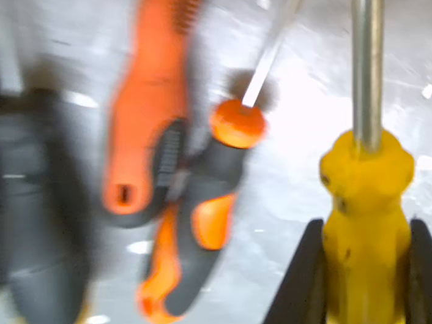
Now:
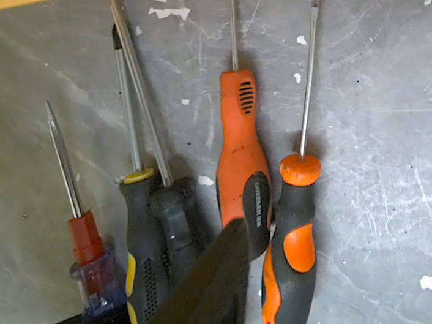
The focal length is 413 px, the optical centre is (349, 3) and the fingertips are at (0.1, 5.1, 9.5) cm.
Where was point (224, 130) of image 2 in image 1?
[138, 48]
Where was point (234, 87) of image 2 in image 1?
out of view
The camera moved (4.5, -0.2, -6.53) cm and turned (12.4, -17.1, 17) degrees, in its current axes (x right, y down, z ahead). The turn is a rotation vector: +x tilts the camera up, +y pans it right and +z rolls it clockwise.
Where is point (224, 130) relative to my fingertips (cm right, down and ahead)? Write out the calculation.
Match in image 1: (138, 48)
Lens distortion: small
Without the rotation = (138, 48) rotated by (-12.4, 17.1, -17) degrees = (301, 174)
Parallax in x = 301 - 224 = 77 px
Pixels from centre = 301 - 349 = -48 px
Depth = (focal length · move right - pixels from centre · move ahead) / parallax = (413 · 4.5 - (-48) · (-6.53)) / 77 = (1858.5 - 313.44) / 77 = 1545.06 / 77 = 20.1 cm
Right of the camera ≈ -6.1 cm
Down from the camera ≈ 5.8 cm
Offset = (right, down, depth) - fingertips = (-6.1, 5.8, 20.1) - (0.1, 5.1, 9.5) = (-6.2, 0.7, 10.6) cm
Would closing now pinch that exact spot? no
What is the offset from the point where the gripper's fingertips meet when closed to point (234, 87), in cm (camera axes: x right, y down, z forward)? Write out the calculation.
Match in image 1: out of view, so can't triangulate
Depth by eye ≈ 20.3 cm
Right of the camera ≈ -5.7 cm
Down from the camera ≈ 3.8 cm
Offset = (right, down, depth) - fingertips = (-5.7, 3.8, 20.3) - (0.1, 5.1, 9.5) = (-5.8, -1.3, 10.8) cm
Would closing now pinch that exact spot? no
